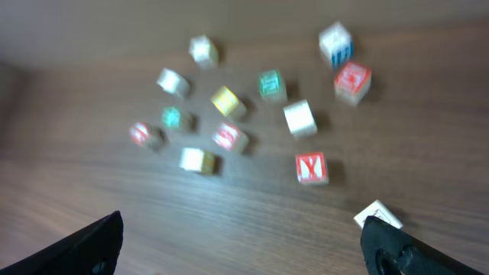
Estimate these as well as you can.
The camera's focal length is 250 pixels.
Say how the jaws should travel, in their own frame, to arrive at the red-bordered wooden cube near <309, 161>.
7.5 centimetres right, 7.0 centimetres down and 17.0 centimetres forward
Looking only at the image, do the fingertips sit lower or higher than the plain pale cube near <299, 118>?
Lower
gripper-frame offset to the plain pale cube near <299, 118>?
6.8 centimetres right, 3.3 centimetres down and 21.0 centimetres forward
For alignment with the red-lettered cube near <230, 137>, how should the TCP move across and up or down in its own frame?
1.7 centimetres left and 6.8 centimetres down
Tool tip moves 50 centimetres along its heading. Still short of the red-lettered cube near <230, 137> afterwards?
No
